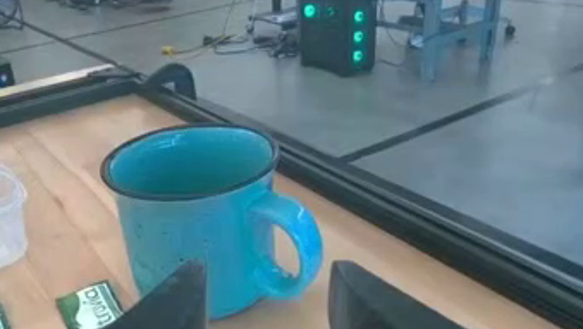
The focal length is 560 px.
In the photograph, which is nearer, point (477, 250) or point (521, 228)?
point (477, 250)

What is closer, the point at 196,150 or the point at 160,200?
the point at 160,200

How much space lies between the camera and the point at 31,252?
1.389ft

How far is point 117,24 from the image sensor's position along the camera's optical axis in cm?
465.9

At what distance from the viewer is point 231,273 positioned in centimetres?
34.0

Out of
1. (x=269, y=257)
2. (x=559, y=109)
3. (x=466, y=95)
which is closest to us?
(x=269, y=257)

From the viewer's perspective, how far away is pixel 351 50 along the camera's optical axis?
3590 mm

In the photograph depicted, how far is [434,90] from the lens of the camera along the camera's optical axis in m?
3.34

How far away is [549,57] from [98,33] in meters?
3.23

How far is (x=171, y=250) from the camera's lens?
1.069 ft

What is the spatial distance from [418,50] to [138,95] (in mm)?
3434

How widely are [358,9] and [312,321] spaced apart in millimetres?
3329

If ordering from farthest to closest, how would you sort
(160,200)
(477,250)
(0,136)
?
1. (0,136)
2. (477,250)
3. (160,200)

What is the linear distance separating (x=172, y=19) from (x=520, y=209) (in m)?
3.52

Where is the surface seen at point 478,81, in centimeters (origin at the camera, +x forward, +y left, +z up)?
(344.6, -106.4, 46.9)

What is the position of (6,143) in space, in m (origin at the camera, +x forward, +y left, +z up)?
(0.642, 0.346, 0.026)

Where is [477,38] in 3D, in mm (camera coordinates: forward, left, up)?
(4098, -1249, 851)

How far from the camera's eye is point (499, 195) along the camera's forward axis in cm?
223.4

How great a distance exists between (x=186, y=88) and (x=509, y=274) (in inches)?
21.13

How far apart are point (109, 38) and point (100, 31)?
0.31 meters

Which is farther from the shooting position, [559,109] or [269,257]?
[559,109]

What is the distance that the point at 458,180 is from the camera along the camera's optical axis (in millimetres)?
2362

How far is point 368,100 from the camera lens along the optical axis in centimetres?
324.7
